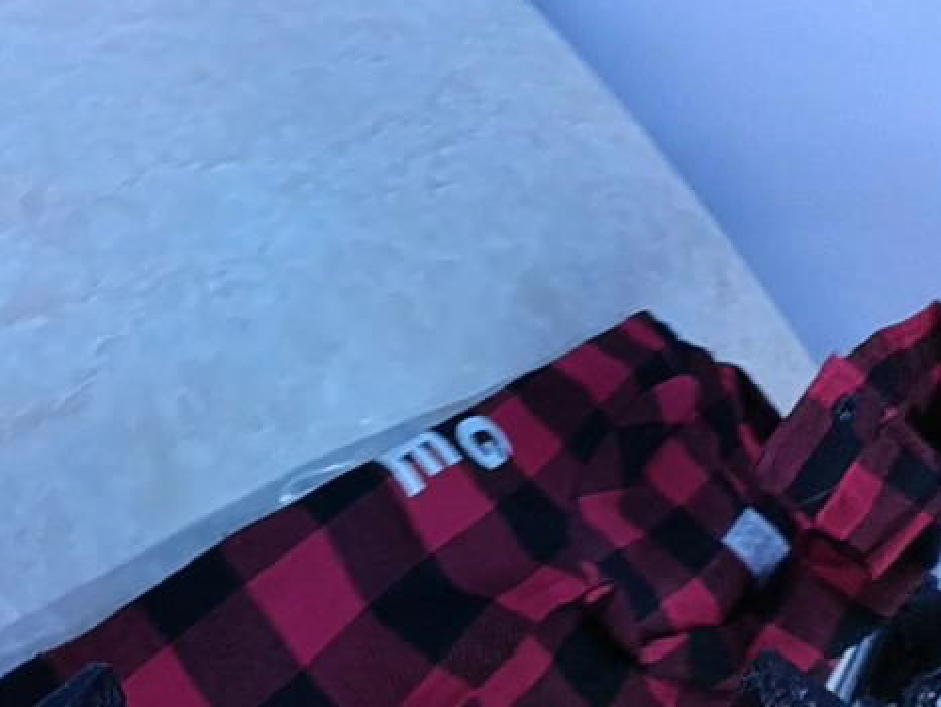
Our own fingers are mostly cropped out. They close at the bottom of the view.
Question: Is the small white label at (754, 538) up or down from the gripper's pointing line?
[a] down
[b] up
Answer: [a]

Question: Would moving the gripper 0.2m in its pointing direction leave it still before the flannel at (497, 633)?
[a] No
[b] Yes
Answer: [a]

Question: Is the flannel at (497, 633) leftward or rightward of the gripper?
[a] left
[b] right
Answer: [b]

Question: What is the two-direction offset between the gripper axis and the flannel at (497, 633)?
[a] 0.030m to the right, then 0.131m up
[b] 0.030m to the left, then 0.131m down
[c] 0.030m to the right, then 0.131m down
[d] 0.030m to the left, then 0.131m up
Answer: [c]

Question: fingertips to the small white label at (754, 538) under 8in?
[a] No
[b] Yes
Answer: [a]

